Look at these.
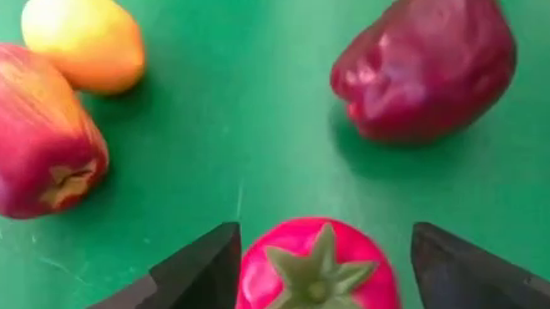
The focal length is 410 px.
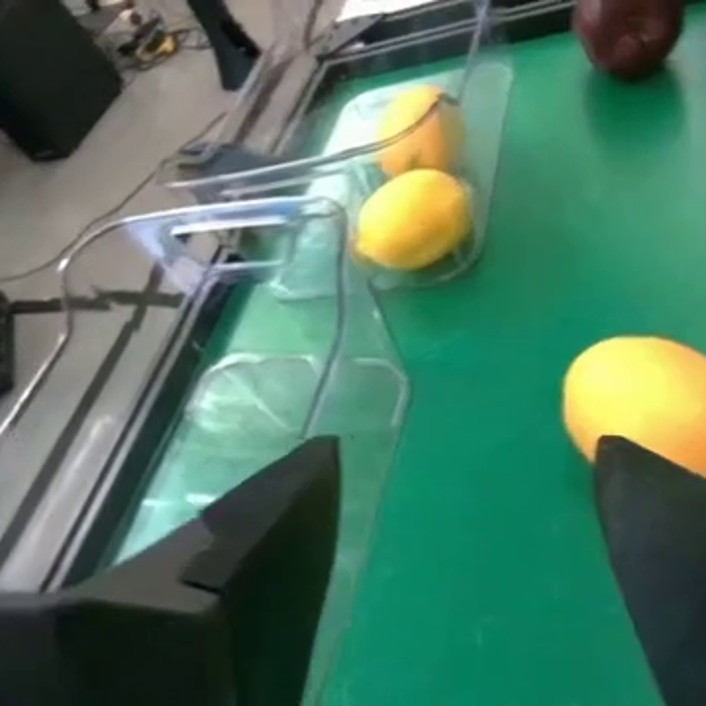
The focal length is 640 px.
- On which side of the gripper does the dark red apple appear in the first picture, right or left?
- left
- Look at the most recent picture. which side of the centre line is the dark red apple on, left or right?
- right
